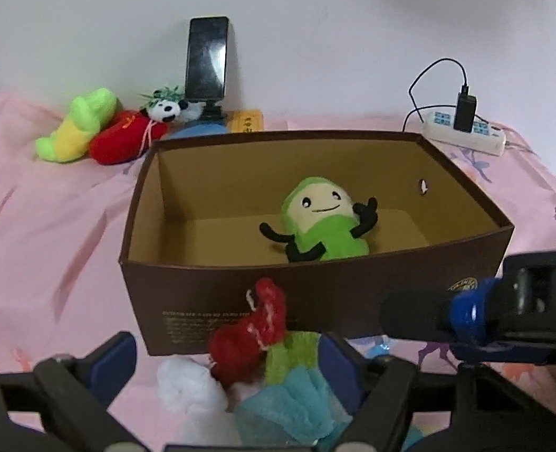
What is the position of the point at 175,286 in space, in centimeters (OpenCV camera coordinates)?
(-6.6, 3.9, 24.8)

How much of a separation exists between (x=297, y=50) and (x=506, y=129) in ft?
1.58

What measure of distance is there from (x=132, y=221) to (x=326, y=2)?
568 mm

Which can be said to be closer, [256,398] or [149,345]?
[256,398]

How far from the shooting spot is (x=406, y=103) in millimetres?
743

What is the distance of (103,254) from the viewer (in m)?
0.40

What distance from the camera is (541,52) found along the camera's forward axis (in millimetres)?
666

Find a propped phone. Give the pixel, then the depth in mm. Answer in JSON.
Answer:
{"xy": [207, 62], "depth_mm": 627}

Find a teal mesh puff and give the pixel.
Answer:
(283,406)

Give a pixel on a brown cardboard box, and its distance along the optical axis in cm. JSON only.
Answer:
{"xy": [334, 308], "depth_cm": 28.0}

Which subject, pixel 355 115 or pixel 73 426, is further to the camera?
pixel 355 115

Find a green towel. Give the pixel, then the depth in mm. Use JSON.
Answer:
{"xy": [289, 352], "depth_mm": 245}

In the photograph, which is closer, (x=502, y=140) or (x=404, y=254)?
(x=404, y=254)

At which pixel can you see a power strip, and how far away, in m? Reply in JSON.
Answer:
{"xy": [464, 135], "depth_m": 0.657}

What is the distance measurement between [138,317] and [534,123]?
36.46 inches

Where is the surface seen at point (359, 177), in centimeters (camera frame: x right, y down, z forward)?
(9.6, -5.8, 45.5)

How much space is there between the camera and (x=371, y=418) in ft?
0.23

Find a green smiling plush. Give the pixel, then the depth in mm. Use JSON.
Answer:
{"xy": [321, 220], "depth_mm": 354}

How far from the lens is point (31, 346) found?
1.145 ft

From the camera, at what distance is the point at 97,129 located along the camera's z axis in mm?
591

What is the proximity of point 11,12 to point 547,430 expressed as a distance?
34.91 inches

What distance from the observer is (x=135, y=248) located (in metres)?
0.27

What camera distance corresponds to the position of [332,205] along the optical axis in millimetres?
364
